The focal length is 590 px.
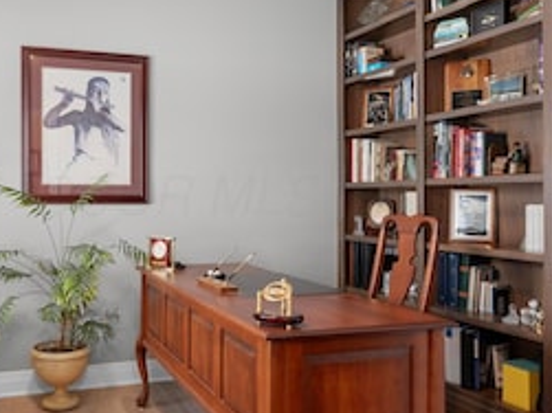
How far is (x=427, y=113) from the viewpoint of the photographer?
3.49 metres

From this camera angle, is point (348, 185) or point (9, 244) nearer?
point (9, 244)

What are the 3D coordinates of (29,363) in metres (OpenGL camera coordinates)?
(-1.44, -0.91, -3.22)

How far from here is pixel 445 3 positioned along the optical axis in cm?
333

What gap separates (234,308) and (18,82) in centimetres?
205

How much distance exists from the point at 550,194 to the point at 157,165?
2073 mm

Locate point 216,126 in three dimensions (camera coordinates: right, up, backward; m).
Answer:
(-0.41, 0.52, -3.74)

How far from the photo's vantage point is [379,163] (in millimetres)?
3906

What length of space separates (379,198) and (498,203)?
2.99 feet

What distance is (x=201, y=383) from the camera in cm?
221

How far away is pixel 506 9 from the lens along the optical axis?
3.09m

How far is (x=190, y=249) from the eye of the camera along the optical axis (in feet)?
12.1

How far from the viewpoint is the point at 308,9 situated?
4.06m

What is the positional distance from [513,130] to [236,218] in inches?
64.5

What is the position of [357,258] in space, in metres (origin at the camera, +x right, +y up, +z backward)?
(0.50, -0.34, -4.09)

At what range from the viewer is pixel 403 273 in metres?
2.24

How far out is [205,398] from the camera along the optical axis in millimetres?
2129

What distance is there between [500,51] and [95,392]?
116 inches

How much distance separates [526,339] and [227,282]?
1.53 meters

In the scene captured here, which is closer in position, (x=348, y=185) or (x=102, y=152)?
(x=102, y=152)
